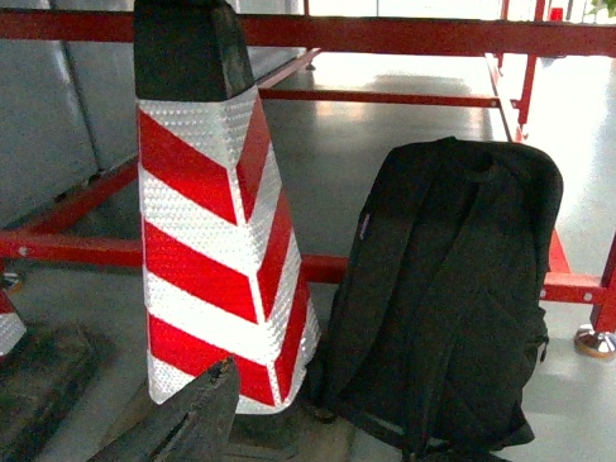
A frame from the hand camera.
the red strip located at <172, 260> len (centimeters): 14.7
3D dist the red strip located at <172, 260> to the black backpack located at <428, 351> (centimeters): 35.2
